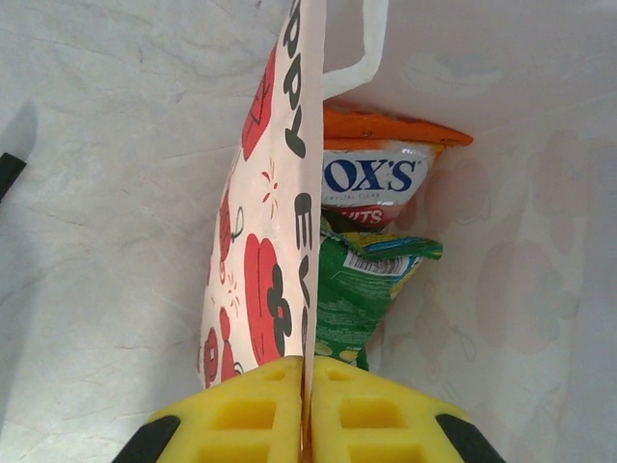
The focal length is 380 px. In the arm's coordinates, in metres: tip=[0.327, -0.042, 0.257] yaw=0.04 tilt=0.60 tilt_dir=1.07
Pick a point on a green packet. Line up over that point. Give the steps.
Green packet: at (360, 289)
Spot straight below the gripper: (274, 347)
Gap right in the image ~ 0.073 m
Gap up in the image ~ 0.009 m
Image right, in the arm's axes = (cos(yaw), sin(yaw)) = (cos(0.04), sin(0.04)) = (0.999, 0.040)
Image up, in the arm's axes = (-sin(yaw), cos(yaw)) = (-0.040, 0.999)
Move = gap right * image right + gap up * image up = 0.073 * (0.999, 0.040) + 0.009 * (-0.040, 0.999) = (0.073, 0.012) m
Goal = tip + move = (0.327, -0.042) + (0.073, 0.012) = (0.400, -0.030) m
Length of the move = sqrt(0.073**2 + 0.012**2) = 0.074 m
Already lined up (within 0.02 m)? 0.074 >= 0.02, so no
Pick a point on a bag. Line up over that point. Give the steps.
Bag: at (279, 193)
Spot straight below the gripper: (274, 347)
Gap right in the image ~ -0.004 m
Gap up in the image ~ 0.046 m
Image right, in the arm's axes = (cos(yaw), sin(yaw)) = (cos(0.04), sin(0.04)) = (0.999, 0.040)
Image up, in the arm's axes = (-sin(yaw), cos(yaw)) = (-0.040, 0.999)
Move = gap right * image right + gap up * image up = -0.004 * (0.999, 0.040) + 0.046 * (-0.040, 0.999) = (-0.006, 0.046) m
Goal = tip + move = (0.327, -0.042) + (-0.006, 0.046) = (0.321, 0.004) m
Length of the move = sqrt((-0.006)**2 + 0.046**2) = 0.046 m
Already lined up (within 0.02 m)? 0.046 >= 0.02, so no
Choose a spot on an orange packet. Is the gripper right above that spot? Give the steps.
Orange packet: at (390, 128)
Spot straight below the gripper: (274, 347)
Gap right in the image ~ 0.083 m
Gap up in the image ~ 0.099 m
Image right, in the arm's axes = (cos(yaw), sin(yaw)) = (cos(0.04), sin(0.04)) = (0.999, 0.040)
Image up, in the arm's axes = (-sin(yaw), cos(yaw)) = (-0.040, 0.999)
Move = gap right * image right + gap up * image up = 0.083 * (0.999, 0.040) + 0.099 * (-0.040, 0.999) = (0.079, 0.102) m
Goal = tip + move = (0.327, -0.042) + (0.079, 0.102) = (0.406, 0.060) m
Length of the move = sqrt(0.079**2 + 0.102**2) = 0.129 m
Lined up (within 0.02 m)? 0.129 >= 0.02, so no
